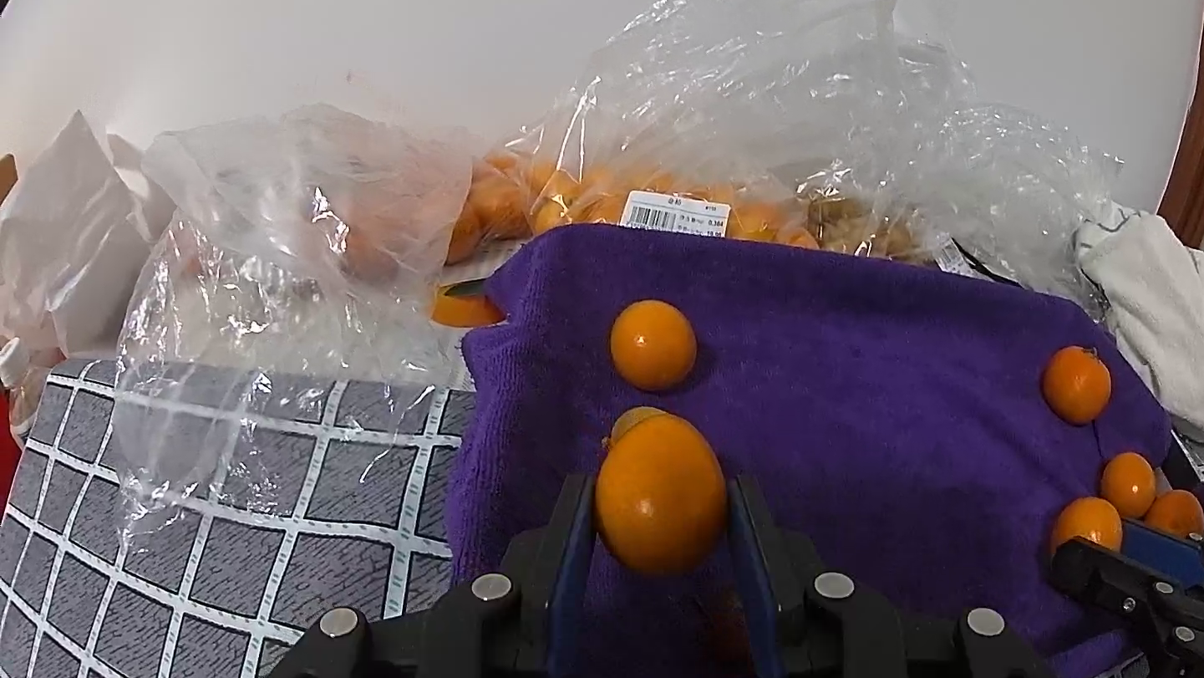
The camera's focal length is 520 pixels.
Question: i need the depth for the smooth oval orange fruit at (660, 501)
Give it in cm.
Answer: 10.6cm

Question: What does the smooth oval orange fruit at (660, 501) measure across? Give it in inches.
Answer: 1.1in

